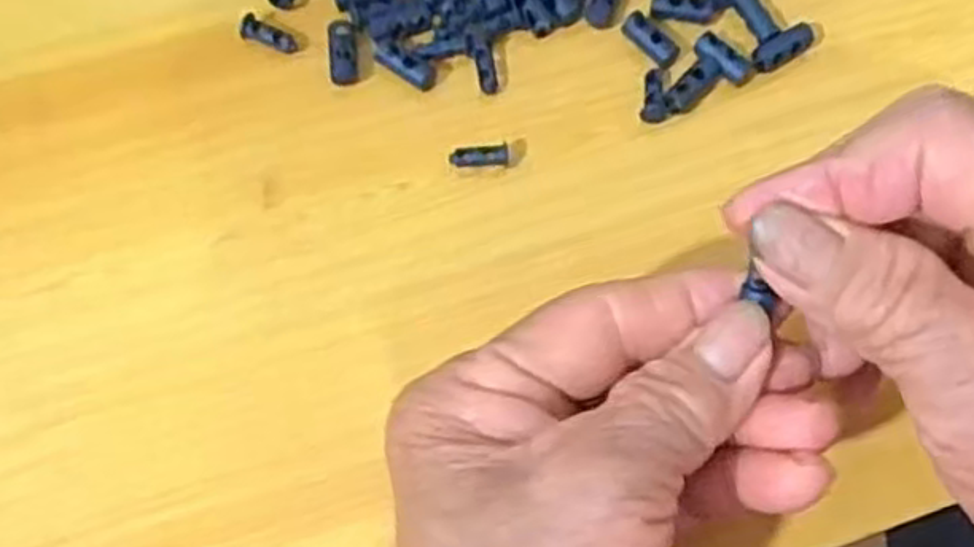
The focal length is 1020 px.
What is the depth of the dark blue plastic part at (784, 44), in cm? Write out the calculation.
Endpoints: (753, 65), (815, 29)
Physical size ≈ 2.1 cm
Size in pixels = √((815 − 753)² + (65 − 29)²) = 72 px
Depth = focal length × physical size / size in pixels = 1020 × 2.1 / 72 = 29.8 cm
